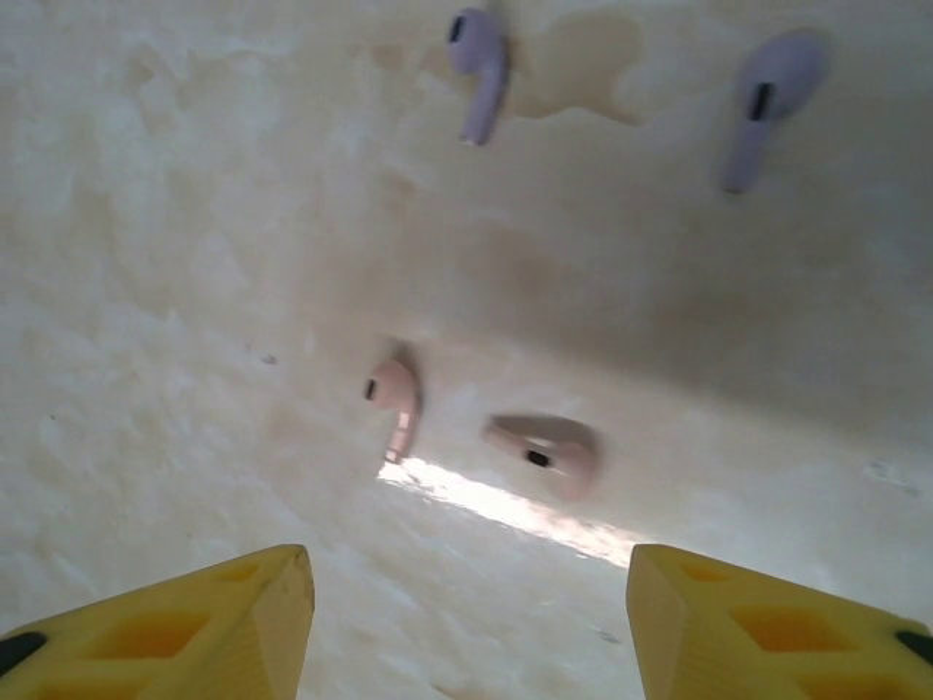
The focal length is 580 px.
Q: Which way do you shift the gripper sideways to narrow the gap between it and the pink earbud at [389, 387]?
A: Left.
Q: Looking at this image, if the gripper moves 0.13 meters forward, will the fingertips stop short of the pink earbud at [389, 387]? Return a boolean.
A: False
Q: From the pink earbud at [389, 387], in which camera directions and by how much does the purple earbud at [474, 43] lie? Left/right, up/down, forward/back please. Roughly is fine.
A: 0.02 meters right, 0.09 meters up, 0.02 meters back.
